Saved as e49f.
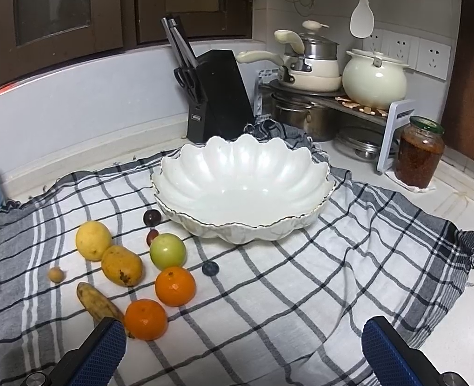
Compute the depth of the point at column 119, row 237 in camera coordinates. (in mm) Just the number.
416
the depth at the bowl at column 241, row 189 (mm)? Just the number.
522
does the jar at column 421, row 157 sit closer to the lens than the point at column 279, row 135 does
Yes.
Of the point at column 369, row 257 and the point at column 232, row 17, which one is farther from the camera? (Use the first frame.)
point at column 232, row 17
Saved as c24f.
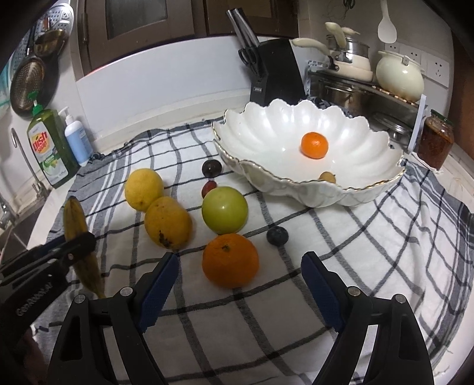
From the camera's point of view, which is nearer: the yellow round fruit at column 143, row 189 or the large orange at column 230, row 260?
large orange
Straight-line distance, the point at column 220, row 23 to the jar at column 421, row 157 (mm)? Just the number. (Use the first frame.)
646
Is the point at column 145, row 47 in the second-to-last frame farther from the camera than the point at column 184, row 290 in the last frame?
Yes.
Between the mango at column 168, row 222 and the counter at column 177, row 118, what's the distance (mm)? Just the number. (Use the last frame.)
425
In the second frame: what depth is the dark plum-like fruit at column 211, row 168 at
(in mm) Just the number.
256
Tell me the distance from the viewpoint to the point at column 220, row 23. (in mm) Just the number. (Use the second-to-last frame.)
747
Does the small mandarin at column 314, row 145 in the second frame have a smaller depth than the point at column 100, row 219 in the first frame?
Yes.
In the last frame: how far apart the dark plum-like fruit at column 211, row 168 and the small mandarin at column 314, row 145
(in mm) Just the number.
160
